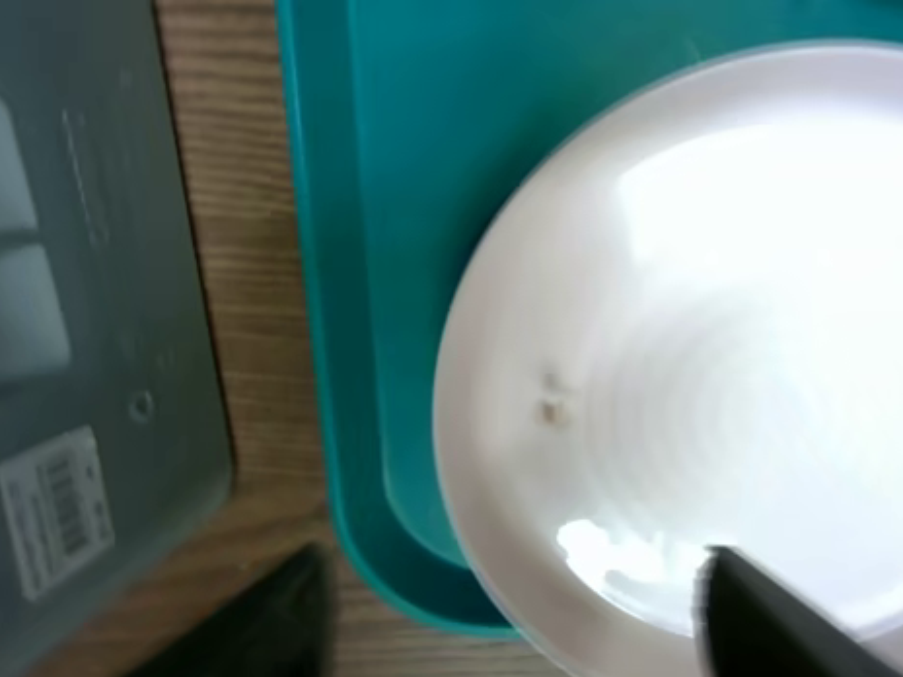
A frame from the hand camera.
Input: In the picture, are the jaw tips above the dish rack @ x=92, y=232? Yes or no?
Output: no
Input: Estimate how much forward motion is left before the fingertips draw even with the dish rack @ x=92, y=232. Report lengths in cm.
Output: 7.9
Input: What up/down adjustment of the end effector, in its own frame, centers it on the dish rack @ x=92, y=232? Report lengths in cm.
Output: up: 3.3
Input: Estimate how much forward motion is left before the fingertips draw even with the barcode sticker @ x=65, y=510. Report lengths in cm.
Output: 4.5
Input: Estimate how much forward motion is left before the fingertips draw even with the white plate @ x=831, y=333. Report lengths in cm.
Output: 8.3
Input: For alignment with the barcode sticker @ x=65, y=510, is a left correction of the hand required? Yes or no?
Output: yes
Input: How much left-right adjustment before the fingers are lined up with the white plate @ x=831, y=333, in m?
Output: right: 0.084
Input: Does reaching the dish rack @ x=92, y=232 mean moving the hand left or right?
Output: left
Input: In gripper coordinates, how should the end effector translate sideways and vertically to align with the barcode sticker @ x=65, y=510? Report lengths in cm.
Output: left: 10.6 / down: 2.5
